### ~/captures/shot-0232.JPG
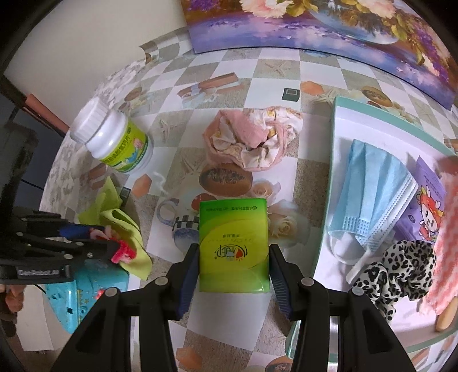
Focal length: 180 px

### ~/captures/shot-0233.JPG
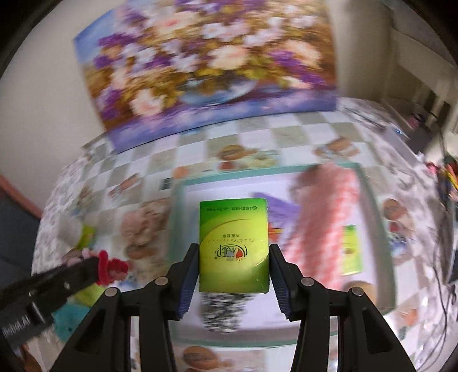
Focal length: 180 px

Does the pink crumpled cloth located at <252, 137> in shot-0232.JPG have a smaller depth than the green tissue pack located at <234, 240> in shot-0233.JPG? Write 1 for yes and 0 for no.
0

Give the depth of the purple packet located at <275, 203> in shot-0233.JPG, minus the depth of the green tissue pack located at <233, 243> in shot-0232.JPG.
4.8 in

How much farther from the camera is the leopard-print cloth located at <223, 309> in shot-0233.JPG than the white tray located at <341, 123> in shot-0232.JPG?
1.1 in

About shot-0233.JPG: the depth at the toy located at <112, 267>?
Approx. 4.2 in

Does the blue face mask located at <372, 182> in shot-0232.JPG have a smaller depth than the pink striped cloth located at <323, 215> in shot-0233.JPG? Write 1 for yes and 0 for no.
1

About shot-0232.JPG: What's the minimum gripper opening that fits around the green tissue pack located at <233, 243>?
Approx. 1.7 in

